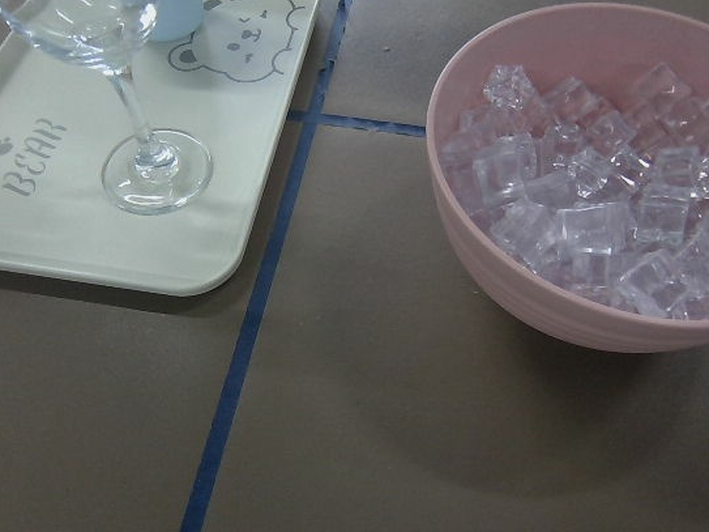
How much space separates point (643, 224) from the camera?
0.309 metres

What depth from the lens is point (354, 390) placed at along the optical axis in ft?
1.053

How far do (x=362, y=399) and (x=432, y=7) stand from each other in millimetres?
334

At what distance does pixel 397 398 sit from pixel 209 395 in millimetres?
99

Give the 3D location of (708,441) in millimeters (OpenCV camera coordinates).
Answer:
(180, 89, 305)

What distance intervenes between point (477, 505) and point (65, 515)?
19.8cm

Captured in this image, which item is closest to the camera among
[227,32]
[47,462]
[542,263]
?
[542,263]

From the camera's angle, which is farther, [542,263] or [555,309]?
[542,263]

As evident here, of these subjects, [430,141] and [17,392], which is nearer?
[430,141]

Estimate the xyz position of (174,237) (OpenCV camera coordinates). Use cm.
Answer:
(-11.0, -1.8, 37.3)

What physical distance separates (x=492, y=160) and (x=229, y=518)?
0.718ft

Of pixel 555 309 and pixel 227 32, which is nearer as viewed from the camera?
pixel 555 309

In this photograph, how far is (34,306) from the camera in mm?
349

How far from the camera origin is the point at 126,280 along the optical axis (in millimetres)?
348

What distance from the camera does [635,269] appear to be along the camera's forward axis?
271 mm

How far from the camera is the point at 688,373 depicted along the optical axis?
325 millimetres

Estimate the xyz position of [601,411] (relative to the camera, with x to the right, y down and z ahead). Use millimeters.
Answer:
(129, 76, 314)

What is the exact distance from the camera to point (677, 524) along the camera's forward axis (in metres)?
0.284

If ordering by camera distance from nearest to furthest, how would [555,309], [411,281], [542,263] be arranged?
1. [555,309]
2. [542,263]
3. [411,281]

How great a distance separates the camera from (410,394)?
1.048ft

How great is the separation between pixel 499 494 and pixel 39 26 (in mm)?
307

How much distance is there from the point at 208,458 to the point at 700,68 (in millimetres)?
338

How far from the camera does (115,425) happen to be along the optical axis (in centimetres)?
31.2
